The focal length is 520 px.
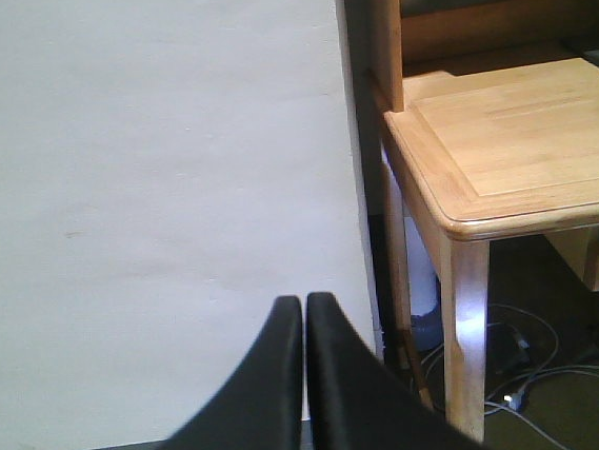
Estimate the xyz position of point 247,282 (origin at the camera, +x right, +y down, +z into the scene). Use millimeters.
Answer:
(-86, 97, 879)

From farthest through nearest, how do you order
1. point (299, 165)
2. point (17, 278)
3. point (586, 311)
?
1. point (586, 311)
2. point (17, 278)
3. point (299, 165)

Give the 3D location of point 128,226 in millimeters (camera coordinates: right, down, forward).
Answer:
(-263, 1, 808)

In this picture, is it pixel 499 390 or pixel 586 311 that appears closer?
pixel 499 390

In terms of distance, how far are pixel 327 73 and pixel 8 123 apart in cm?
43.9

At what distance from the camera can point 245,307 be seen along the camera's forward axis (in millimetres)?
906

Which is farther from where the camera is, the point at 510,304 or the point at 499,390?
the point at 510,304

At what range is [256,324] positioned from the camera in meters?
0.927

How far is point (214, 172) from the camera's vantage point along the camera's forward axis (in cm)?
76.9

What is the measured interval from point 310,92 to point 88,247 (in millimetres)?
421

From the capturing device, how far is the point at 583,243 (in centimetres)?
54.7

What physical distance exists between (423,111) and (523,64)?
0.736 ft

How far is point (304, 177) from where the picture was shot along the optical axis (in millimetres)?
782

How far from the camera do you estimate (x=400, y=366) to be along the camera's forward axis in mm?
1228

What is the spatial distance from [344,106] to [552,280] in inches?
41.81

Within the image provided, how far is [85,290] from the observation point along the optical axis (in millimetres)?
865

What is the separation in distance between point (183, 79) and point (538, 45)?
0.609 m

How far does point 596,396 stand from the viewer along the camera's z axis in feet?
3.897

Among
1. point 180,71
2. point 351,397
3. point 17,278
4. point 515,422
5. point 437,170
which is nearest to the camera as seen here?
point 351,397

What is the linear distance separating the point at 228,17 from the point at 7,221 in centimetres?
45.3

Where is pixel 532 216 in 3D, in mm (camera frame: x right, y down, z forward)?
(215, -8, 487)

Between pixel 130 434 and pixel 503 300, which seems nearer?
pixel 130 434

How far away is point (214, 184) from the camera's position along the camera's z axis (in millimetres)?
780
